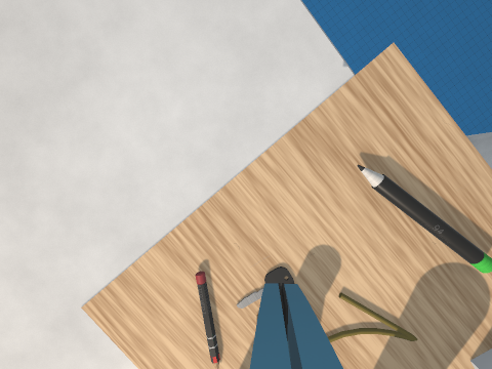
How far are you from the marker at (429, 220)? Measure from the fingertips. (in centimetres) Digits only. 16.4
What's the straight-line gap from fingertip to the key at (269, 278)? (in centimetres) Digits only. 11.0
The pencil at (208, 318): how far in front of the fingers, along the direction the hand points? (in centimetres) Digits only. 9.7
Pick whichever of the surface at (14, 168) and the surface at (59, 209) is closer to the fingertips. surface at (59, 209)
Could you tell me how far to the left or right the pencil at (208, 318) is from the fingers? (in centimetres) 5.7 to the left
